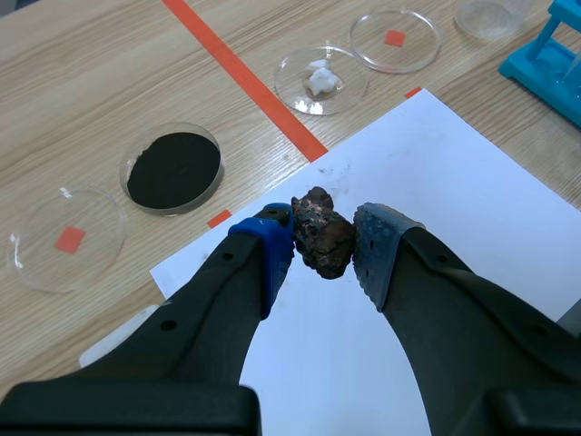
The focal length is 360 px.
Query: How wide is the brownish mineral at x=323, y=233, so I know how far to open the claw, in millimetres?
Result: Best guess: 19 mm.
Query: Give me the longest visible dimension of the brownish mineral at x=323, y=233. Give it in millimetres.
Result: I'd guess 30 mm.
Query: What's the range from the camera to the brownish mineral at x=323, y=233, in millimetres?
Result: Somewhere near 118 mm.
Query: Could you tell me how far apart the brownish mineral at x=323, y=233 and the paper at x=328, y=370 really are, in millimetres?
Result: Approximately 156 mm.
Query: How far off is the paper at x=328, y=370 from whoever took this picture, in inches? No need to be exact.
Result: 9 in, roughly.
